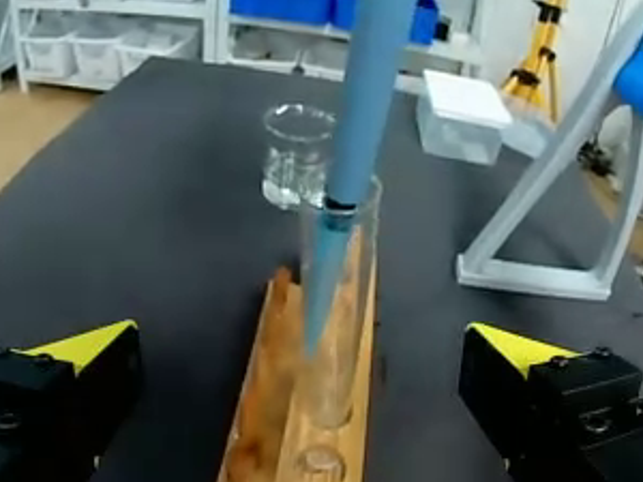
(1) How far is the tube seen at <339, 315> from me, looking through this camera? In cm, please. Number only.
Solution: 14
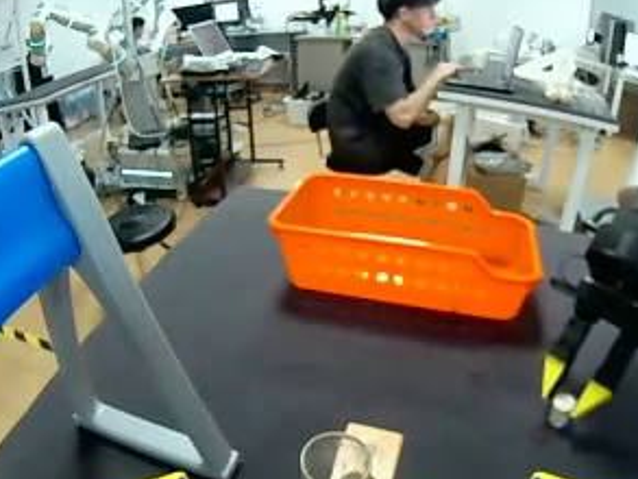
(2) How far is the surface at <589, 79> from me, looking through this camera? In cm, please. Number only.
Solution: 359
